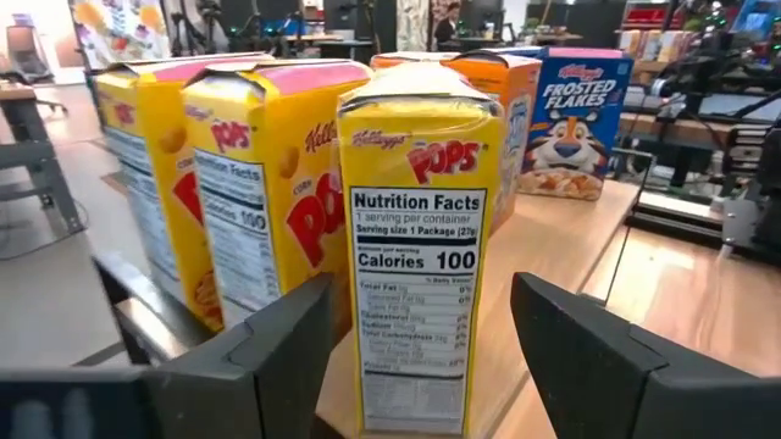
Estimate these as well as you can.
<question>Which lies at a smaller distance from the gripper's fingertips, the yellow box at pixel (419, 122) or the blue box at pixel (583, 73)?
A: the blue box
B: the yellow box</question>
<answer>B: the yellow box</answer>
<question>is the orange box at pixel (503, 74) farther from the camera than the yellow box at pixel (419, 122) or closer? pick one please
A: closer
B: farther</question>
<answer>B: farther</answer>
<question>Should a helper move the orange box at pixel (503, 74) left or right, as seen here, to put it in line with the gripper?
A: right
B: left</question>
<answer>B: left</answer>
